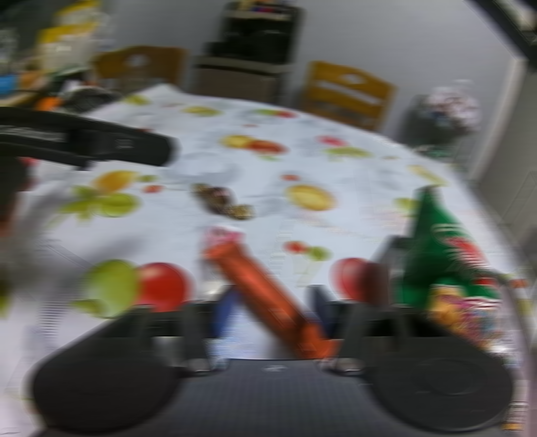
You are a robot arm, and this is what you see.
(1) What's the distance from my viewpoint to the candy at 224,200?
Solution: Roughly 23.8 cm from the viewpoint.
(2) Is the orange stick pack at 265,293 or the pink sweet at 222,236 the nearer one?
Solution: Pretty sure it's the orange stick pack.
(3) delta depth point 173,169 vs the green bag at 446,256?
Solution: by 16.2 cm
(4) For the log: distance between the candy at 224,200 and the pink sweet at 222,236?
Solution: I get 3.8 cm.
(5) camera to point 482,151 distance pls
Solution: It's 112.4 cm away.
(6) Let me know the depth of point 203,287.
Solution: About 17.9 cm from the camera.
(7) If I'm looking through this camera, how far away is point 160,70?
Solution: That's 57.4 cm.
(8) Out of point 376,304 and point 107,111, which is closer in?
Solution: It's point 376,304.
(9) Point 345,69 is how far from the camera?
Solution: Somewhere near 102.1 cm.
